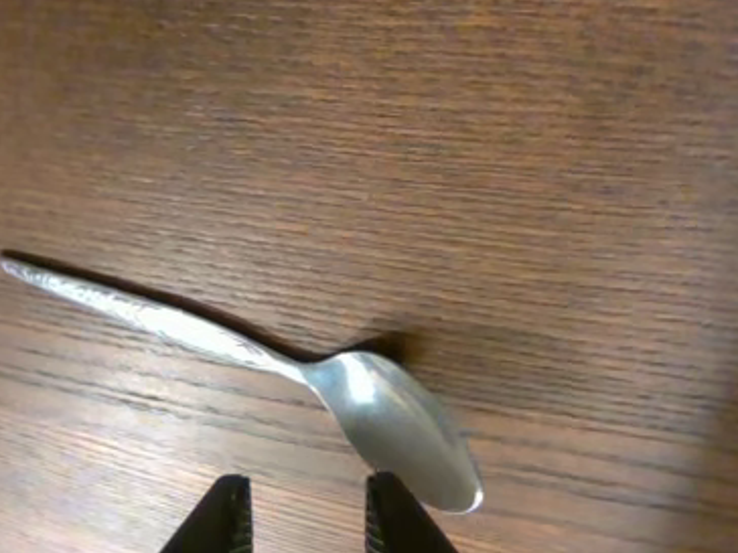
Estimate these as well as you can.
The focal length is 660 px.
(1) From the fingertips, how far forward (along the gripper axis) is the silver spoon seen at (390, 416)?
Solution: 4.4 centimetres
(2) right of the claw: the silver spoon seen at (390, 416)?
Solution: yes
